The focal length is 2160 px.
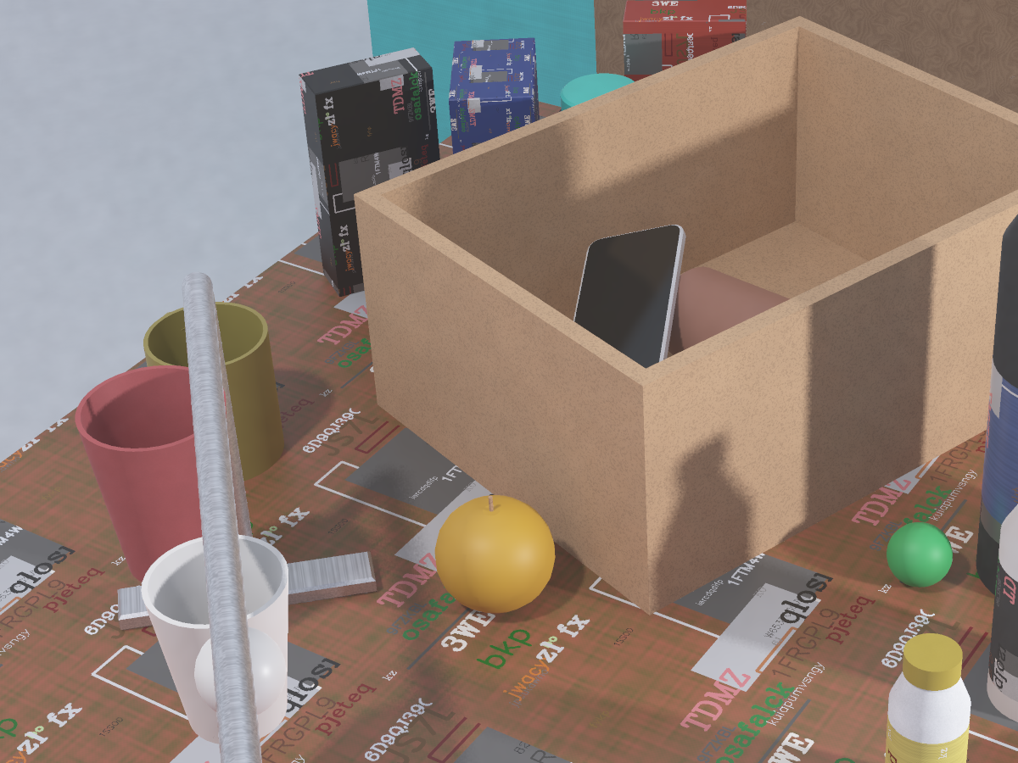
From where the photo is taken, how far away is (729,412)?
1.284 m

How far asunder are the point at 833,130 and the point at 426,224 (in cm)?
34.5

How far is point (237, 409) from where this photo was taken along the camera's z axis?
1429 mm

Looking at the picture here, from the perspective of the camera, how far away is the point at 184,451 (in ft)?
3.896

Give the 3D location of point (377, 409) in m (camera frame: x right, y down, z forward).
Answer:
(-0.093, 0.020, 1.521)

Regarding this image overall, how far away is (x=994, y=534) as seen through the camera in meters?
1.297

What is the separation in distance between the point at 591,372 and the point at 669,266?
245 mm

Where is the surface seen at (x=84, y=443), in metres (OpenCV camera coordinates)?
(-0.236, 0.035, 1.201)

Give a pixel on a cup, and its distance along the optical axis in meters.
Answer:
(145, 476), 1.191 meters

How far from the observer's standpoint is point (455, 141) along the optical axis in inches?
61.65

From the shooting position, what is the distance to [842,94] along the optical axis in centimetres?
159.2

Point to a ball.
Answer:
[920,554]

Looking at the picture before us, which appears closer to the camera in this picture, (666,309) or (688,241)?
(666,309)

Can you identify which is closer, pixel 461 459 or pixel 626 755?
pixel 626 755

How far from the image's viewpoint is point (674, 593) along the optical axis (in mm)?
1327

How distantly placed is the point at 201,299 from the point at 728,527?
36.0 centimetres

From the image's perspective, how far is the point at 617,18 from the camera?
2014 millimetres

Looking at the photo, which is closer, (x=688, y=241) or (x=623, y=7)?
(x=688, y=241)

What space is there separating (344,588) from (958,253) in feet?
1.435
